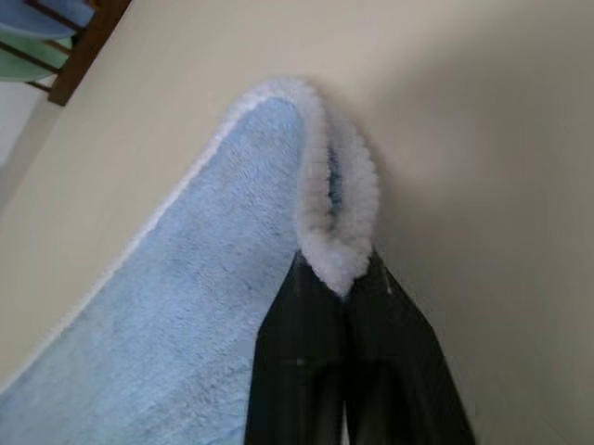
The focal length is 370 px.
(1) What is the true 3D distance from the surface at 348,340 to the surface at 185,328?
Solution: 0.08 m
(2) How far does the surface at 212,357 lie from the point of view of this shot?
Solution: 0.12 m
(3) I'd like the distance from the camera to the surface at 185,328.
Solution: 0.13 m
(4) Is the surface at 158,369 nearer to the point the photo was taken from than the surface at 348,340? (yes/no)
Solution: No
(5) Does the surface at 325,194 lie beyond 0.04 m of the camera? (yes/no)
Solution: Yes
